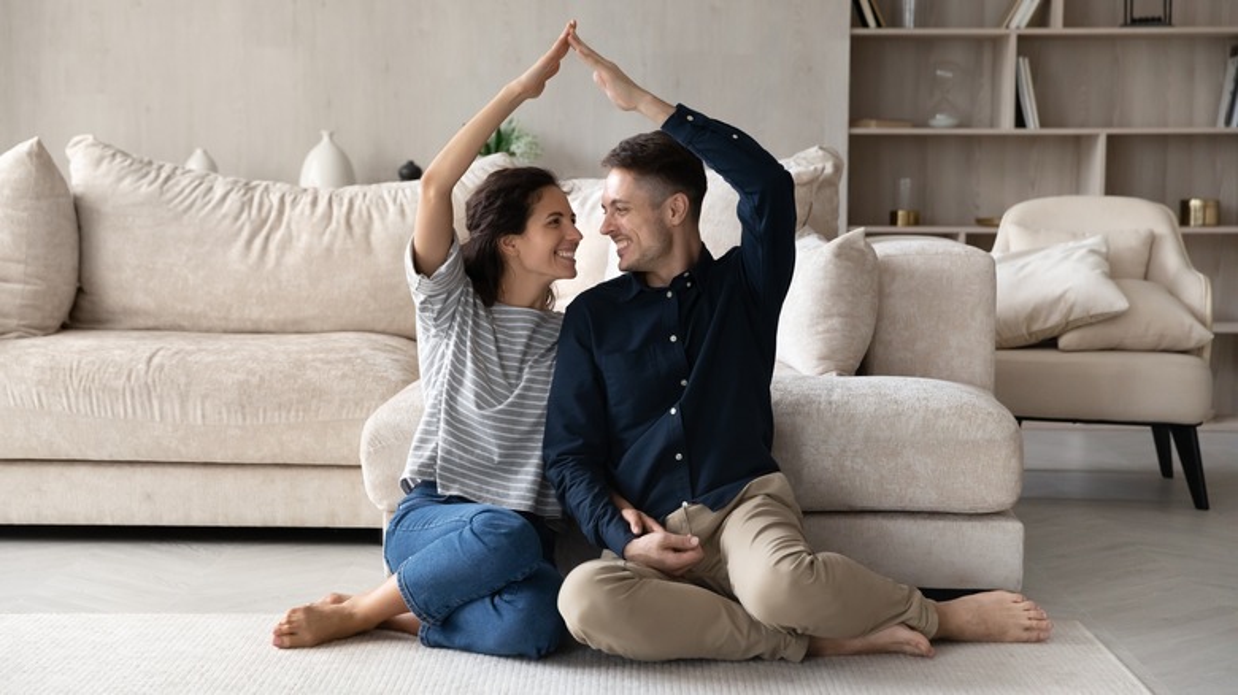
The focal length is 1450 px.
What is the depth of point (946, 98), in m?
5.734
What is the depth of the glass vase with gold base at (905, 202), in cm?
567.6
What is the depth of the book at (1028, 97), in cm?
551.2
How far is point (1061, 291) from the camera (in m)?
3.852
